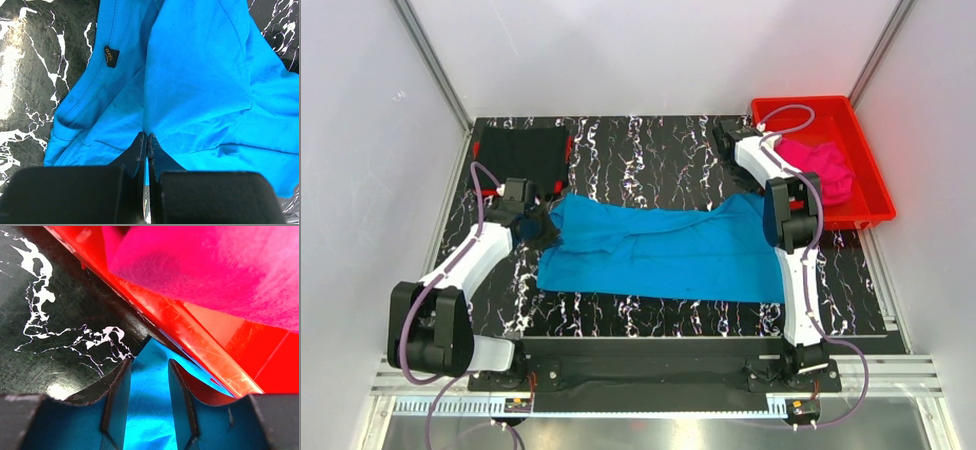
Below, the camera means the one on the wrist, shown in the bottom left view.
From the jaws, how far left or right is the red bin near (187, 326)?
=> 0.7 in right
